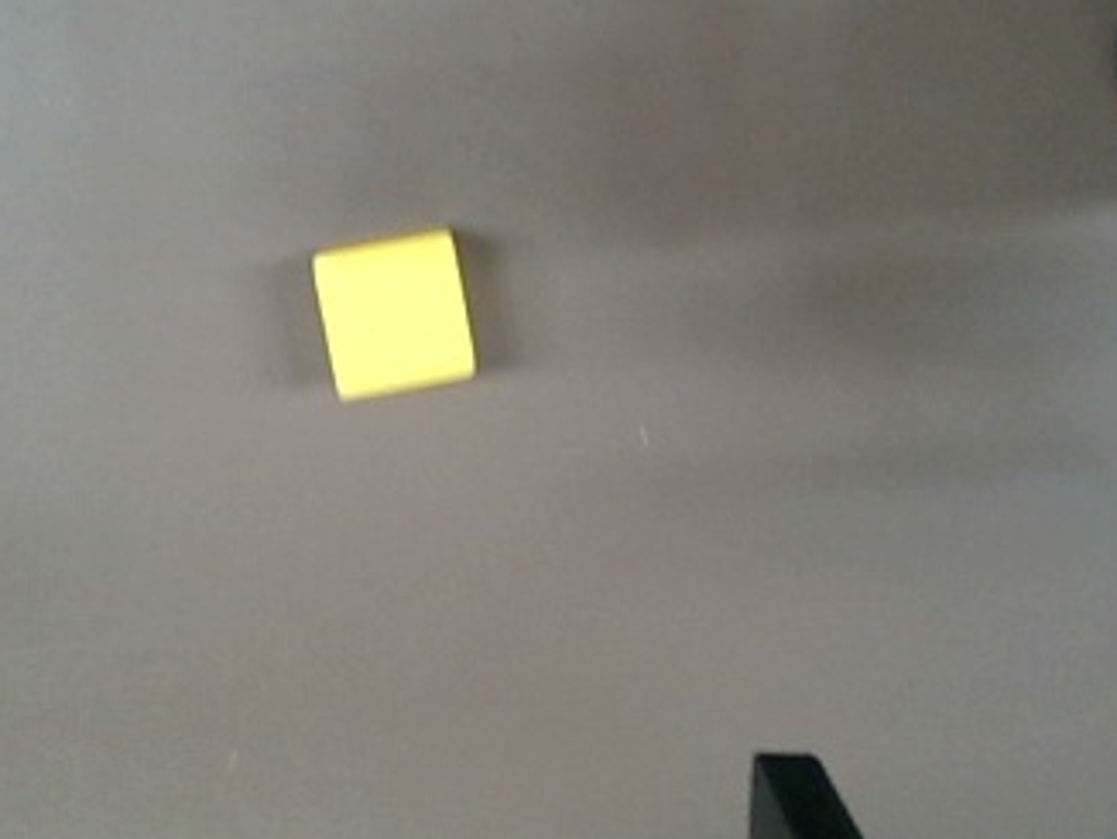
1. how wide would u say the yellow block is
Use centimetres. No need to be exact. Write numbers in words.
Five centimetres
